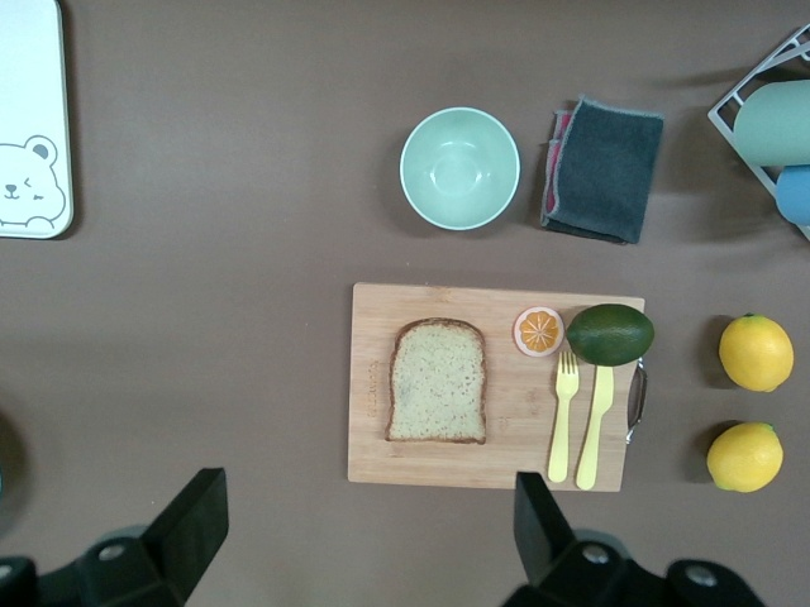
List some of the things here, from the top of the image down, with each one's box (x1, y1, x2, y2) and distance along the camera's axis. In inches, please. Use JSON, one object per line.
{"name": "white bear tray", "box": [0, 0, 73, 239], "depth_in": 21.2}
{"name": "folded dark cloth", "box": [542, 96, 663, 243], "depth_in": 20.5}
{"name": "mint green bowl", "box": [400, 107, 520, 230], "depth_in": 20.7}
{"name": "wooden cutting board", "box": [348, 283, 644, 492], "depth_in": 22.3}
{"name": "green avocado", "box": [566, 304, 654, 367], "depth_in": 19.6}
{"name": "orange slice", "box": [513, 306, 564, 357], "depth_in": 21.6}
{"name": "yellow lemon", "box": [719, 314, 794, 392], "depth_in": 20.4}
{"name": "bread slice", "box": [385, 317, 486, 444], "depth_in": 22.0}
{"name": "yellow fork", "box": [548, 352, 580, 483], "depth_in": 21.8}
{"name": "yellow knife", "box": [576, 365, 614, 491], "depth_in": 22.6}
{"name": "yellow lemon", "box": [707, 422, 783, 493], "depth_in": 21.1}

